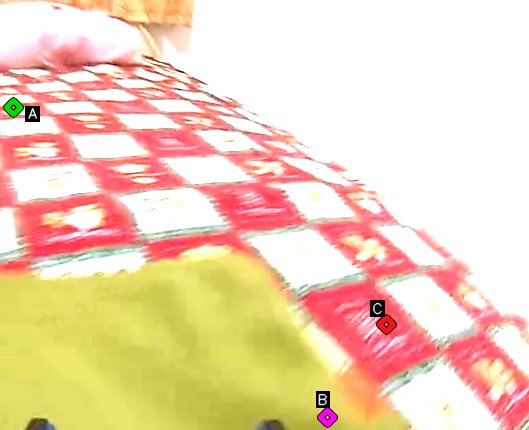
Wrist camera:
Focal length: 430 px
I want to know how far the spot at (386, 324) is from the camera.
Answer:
Maybe 0.344 m.
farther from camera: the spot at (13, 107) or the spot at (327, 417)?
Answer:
The spot at (13, 107) is further.
